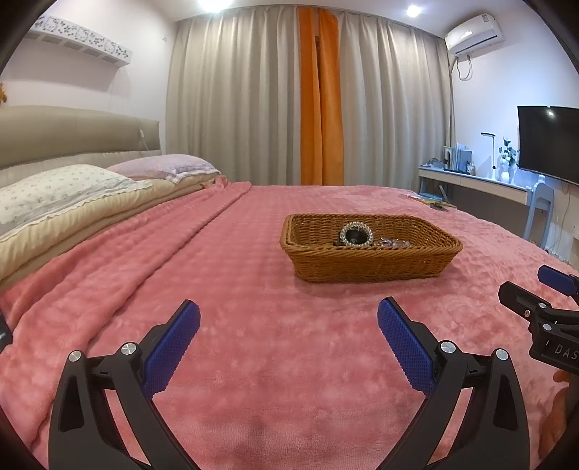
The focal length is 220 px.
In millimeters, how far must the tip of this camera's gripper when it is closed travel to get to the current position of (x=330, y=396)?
95

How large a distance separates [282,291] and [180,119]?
2.313 meters

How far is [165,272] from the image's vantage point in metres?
0.330

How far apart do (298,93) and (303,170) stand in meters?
0.775

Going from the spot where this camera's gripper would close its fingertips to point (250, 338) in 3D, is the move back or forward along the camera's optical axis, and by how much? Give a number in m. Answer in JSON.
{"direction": "forward", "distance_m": 0.077}

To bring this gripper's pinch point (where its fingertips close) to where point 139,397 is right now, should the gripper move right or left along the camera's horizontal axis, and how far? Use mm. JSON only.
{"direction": "left", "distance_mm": 43}

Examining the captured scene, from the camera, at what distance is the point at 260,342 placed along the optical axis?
203 millimetres

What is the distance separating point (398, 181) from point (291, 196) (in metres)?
1.578

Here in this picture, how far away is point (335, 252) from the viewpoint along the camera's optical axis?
0.269 meters

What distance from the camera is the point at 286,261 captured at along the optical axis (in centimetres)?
38.2

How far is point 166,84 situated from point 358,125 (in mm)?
2049

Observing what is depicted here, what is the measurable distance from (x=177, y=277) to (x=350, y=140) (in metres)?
2.099

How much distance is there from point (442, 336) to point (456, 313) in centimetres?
5.7

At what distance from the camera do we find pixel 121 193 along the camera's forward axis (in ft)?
1.652

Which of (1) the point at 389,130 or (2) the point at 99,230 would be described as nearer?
(2) the point at 99,230

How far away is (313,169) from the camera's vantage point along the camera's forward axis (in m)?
2.038

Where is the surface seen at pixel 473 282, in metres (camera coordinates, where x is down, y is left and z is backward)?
(0.072, -0.310, -0.275)

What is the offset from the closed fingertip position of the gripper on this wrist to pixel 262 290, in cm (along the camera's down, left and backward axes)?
(3.5, 3.6, -16.4)

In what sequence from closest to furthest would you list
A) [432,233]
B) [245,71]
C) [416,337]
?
[416,337], [432,233], [245,71]

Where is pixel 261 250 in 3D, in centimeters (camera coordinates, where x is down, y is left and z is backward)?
(2.2, 5.1, -42.5)

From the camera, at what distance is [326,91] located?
178.4cm

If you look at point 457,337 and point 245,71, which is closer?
point 457,337

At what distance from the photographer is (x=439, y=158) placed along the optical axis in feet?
6.469

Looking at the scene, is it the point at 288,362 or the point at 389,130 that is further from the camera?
the point at 389,130

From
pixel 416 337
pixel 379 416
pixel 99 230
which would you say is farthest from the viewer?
pixel 99 230

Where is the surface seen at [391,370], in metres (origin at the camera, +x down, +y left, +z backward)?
(0.117, -0.092, -0.158)

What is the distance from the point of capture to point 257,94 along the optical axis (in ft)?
5.874
